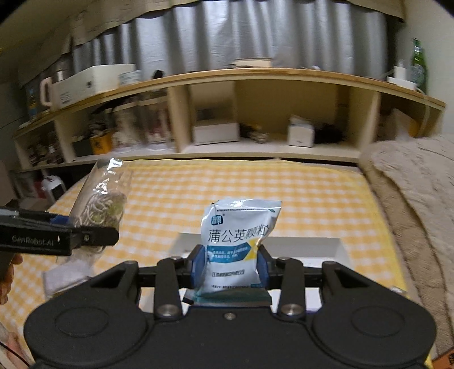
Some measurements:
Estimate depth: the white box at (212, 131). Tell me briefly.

That's 78.3 cm.

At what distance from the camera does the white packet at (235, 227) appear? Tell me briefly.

14.6 cm.

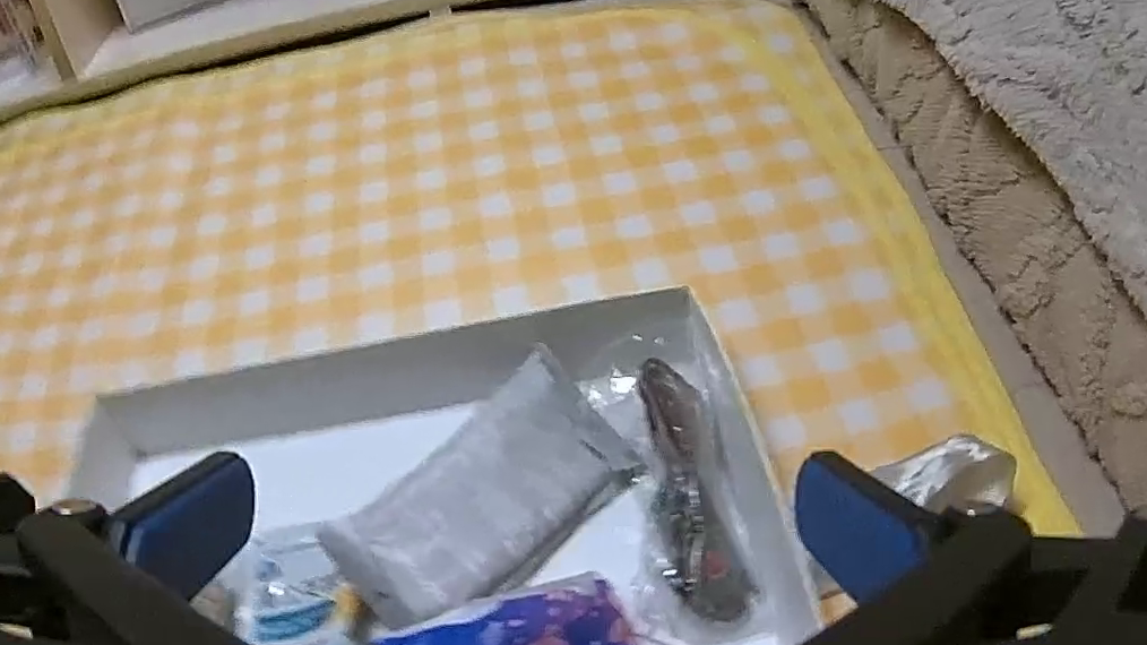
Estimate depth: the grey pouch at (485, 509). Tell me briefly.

That's 34.7 cm.

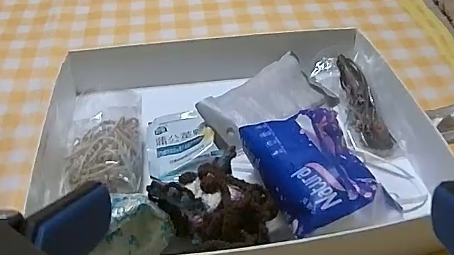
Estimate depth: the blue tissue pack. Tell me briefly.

That's 33.6 cm.

